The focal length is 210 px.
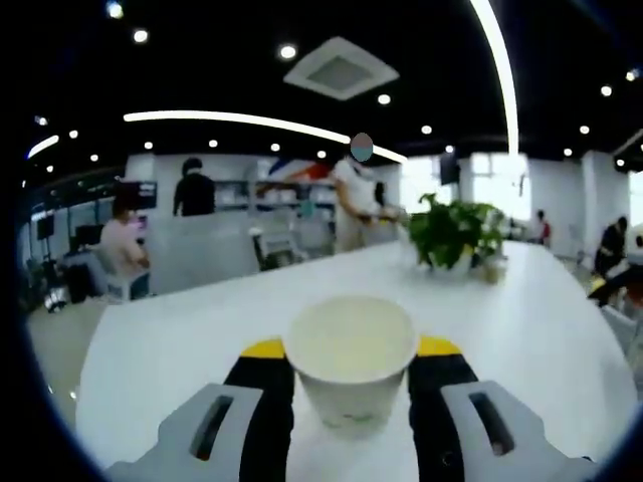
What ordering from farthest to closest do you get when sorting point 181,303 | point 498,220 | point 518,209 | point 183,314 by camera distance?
point 518,209
point 498,220
point 181,303
point 183,314

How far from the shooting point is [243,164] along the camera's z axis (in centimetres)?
452.9

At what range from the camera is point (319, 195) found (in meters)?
5.814

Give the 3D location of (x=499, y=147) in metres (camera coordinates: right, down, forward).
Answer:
(3.985, -2.544, 3.921)

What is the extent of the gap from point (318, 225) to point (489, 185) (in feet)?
14.520

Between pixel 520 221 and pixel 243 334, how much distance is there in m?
5.714

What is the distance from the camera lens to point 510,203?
396.9 centimetres

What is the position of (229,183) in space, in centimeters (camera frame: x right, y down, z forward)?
(-261.5, -147.4, 429.2)

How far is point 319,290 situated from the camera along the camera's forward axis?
646 mm

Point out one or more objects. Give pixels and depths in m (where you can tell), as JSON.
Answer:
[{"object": "white table", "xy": [181, 341], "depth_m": 0.319}, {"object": "paper cup", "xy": [351, 367]}]

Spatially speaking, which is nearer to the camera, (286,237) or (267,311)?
(267,311)

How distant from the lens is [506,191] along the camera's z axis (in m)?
4.009

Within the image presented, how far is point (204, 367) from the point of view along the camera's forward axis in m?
0.267

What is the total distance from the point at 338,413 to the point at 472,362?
31.4cm

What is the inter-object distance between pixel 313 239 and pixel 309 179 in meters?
3.482

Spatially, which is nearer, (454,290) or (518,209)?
(454,290)

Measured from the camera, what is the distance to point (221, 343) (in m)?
0.344

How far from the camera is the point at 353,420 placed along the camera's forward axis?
0.281 ft
